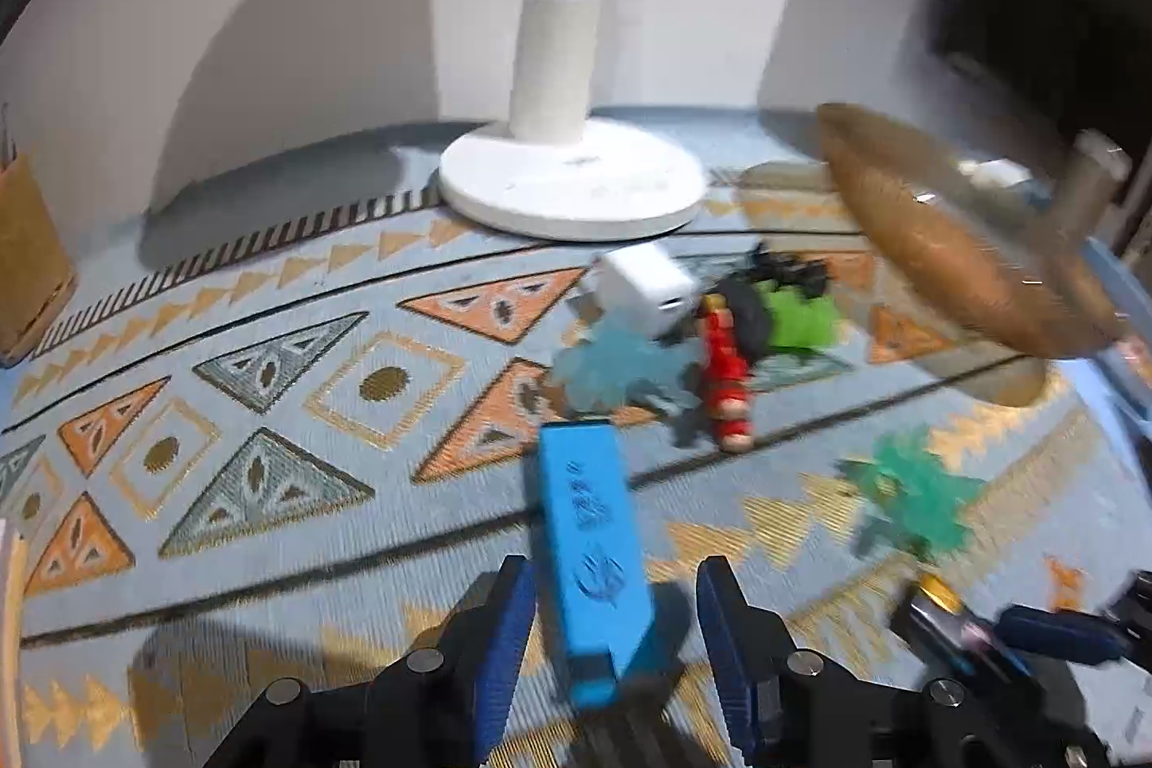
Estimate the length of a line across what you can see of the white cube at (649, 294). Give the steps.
True size: about 4.0 cm
Endpoints: (602, 254), (681, 322)
Apparent size = sqrt((681 - 602)^2 + (322 - 254)^2) = 104 px
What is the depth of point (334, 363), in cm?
16.3
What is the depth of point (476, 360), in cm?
17.2
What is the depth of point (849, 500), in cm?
16.0
